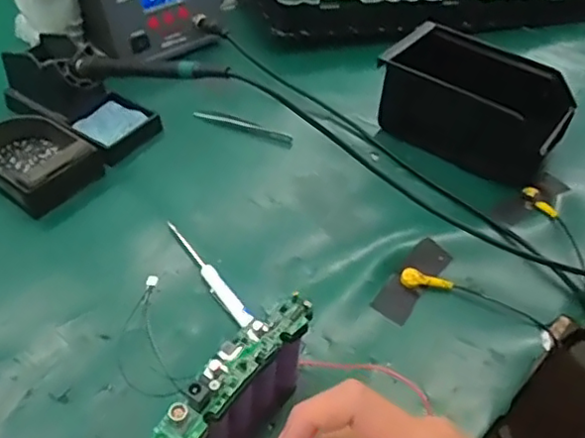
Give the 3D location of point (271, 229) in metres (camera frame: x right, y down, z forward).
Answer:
(-0.018, 0.009, 0.516)

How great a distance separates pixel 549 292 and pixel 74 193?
16.03 inches

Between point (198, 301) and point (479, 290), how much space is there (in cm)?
22.0

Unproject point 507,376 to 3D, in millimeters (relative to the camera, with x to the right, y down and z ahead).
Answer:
(152, 112, 431)

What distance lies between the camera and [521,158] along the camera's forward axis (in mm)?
532

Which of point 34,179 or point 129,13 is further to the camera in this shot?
point 129,13

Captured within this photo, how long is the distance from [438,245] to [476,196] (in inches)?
2.89

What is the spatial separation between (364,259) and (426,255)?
0.180 ft

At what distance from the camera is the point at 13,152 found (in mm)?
568

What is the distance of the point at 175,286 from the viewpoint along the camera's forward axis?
18.67 inches

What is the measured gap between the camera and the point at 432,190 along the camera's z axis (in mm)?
551

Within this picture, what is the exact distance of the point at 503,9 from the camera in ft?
2.55

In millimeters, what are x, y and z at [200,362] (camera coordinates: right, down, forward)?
(-65, 101, 428)

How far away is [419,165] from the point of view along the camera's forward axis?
57.6 centimetres

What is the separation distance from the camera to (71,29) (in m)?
0.69

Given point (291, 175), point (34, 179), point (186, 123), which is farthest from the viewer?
point (186, 123)

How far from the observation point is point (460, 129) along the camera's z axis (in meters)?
0.55

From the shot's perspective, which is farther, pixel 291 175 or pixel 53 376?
pixel 291 175

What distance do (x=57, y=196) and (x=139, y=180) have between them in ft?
0.25

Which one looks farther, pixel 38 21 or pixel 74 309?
pixel 38 21

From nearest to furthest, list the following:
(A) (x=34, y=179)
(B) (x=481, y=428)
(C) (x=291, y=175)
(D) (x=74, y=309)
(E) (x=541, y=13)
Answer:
(B) (x=481, y=428) → (D) (x=74, y=309) → (A) (x=34, y=179) → (C) (x=291, y=175) → (E) (x=541, y=13)

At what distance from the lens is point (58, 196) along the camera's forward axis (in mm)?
520

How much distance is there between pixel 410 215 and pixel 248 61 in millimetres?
248
